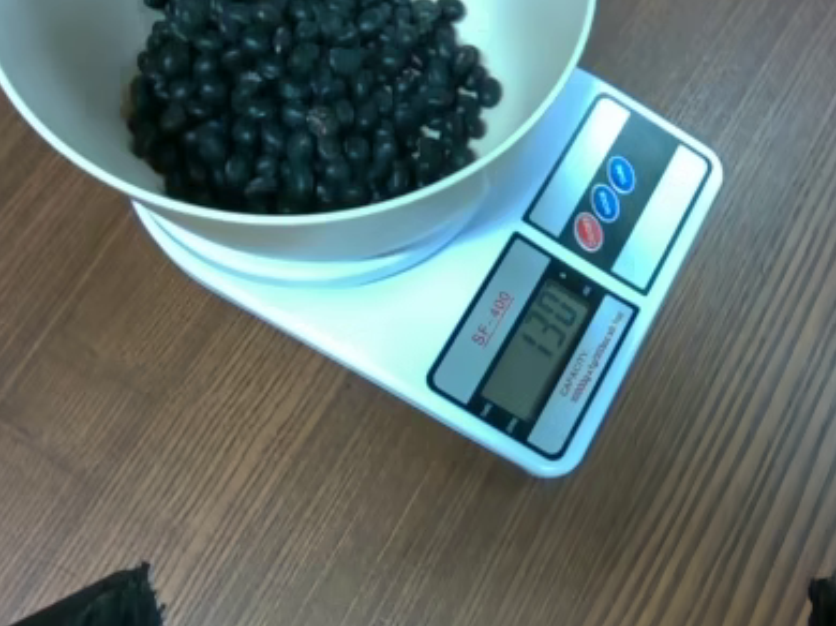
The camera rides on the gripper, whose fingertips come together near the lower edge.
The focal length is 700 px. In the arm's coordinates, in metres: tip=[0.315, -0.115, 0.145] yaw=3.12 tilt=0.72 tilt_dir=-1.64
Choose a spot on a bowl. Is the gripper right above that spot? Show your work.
Bowl: at (61, 26)
Going straight down, the gripper lands at: (475, 577)
Gap right in the image ≈ -0.127 m
Gap up in the image ≈ 0.157 m
Image right, in the arm's axes = (cos(yaw), sin(yaw)) = (cos(3.12), sin(3.12)) = (-1.000, 0.022)
Image up, in the arm's axes = (-sin(yaw), cos(yaw)) = (-0.022, -1.000)
Move = gap right · image right + gap up · image up = -0.127 · (-1.000, 0.022) + 0.157 · (-0.022, -1.000) = (0.124, -0.160) m
Target = tip + move = (0.315, -0.115) + (0.124, -0.160) = (0.439, -0.275) m
Length of the move = √(0.124² + (-0.160)²) = 0.202 m
Lined up (within 0.02 m)? 0.202 ≥ 0.02, so no
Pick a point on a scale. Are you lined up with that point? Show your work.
Scale: at (489, 322)
Going straight down, the gripper lands at: (475, 577)
Gap right in the image ≈ 0.003 m
Gap up in the image ≈ 0.090 m
Image right, in the arm's axes = (cos(yaw), sin(yaw)) = (cos(3.12), sin(3.12)) = (-1.000, 0.022)
Image up, in the arm's axes = (-sin(yaw), cos(yaw)) = (-0.022, -1.000)
Move = gap right · image right + gap up · image up = 0.003 · (-1.000, 0.022) + 0.090 · (-0.022, -1.000) = (-0.005, -0.090) m
Target = tip + move = (0.315, -0.115) + (-0.005, -0.090) = (0.310, -0.205) m
Length of the move = √((-0.005)² + (-0.090)²) = 0.090 m
Lined up (within 0.02 m)? 0.090 ≥ 0.02, so no
